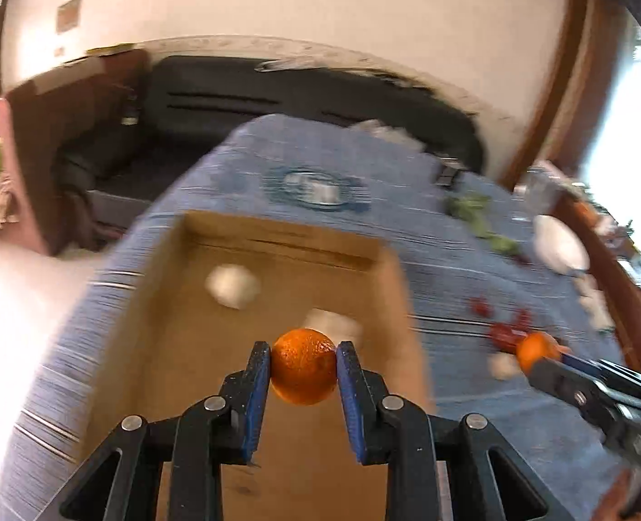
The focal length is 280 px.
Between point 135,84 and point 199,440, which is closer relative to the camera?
point 199,440

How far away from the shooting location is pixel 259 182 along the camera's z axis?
0.366m

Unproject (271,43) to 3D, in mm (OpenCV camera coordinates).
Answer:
(-239, -1163, 1146)

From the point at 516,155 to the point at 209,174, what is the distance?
155.4 cm

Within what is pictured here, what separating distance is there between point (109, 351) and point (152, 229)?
15.6 centimetres

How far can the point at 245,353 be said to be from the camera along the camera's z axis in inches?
7.41

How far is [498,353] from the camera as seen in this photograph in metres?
0.247

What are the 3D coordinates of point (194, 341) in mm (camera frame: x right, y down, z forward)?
(-92, 58, 184)

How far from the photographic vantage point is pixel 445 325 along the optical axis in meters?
0.261

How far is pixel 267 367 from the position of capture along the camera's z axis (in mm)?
109

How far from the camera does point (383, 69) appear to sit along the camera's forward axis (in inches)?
47.61

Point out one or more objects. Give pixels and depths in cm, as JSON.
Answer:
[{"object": "dark sofa", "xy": [259, 97], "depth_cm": 113.5}, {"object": "open cardboard box", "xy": [159, 297], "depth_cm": 20.0}]

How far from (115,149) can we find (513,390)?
1.476 meters

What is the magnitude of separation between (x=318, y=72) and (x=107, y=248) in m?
1.337

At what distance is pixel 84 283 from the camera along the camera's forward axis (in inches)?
37.07

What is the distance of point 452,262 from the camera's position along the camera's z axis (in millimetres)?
337

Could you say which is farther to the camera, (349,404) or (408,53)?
(408,53)

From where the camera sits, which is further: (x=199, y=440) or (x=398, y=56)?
(x=398, y=56)
